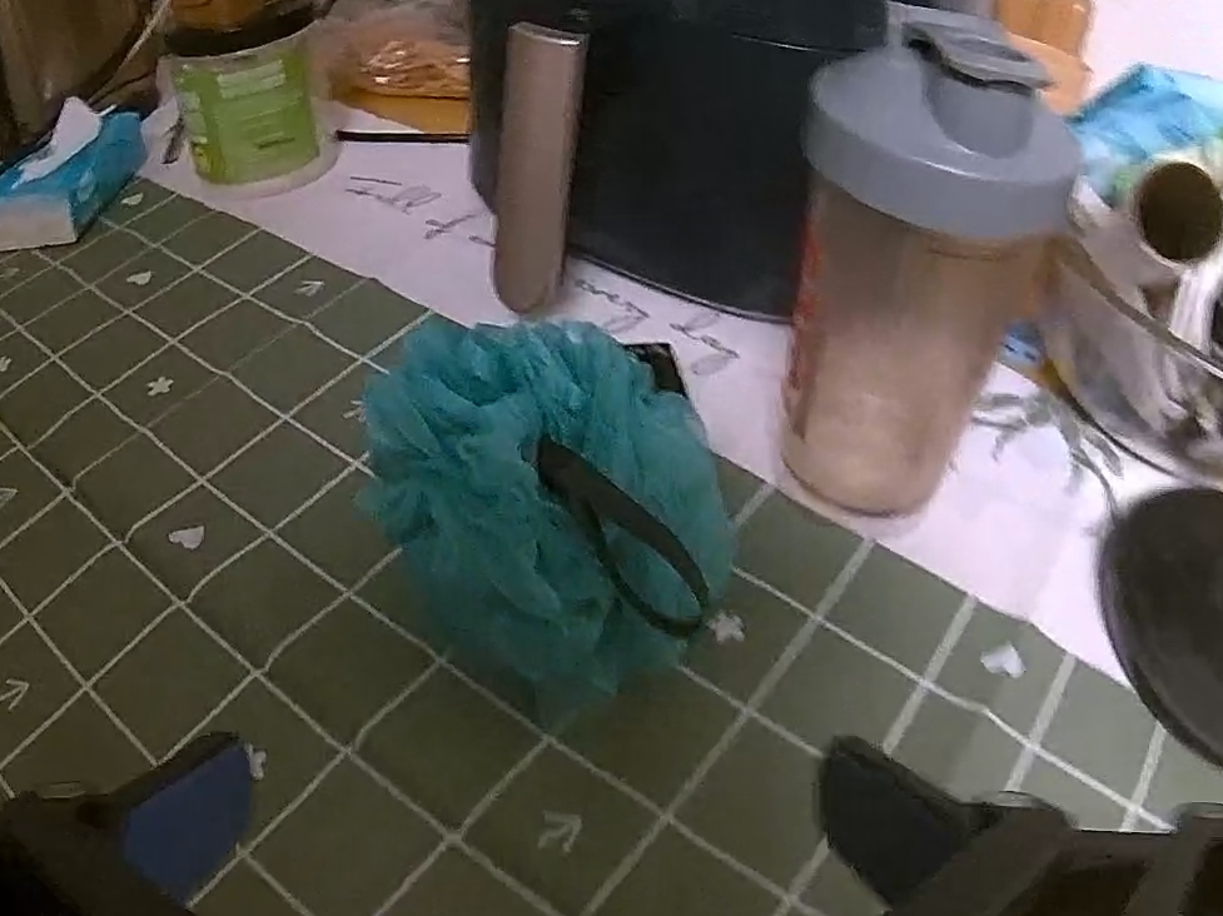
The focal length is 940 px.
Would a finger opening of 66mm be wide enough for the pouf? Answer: Nope
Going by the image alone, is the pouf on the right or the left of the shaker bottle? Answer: Left
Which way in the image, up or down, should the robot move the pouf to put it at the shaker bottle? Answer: Up
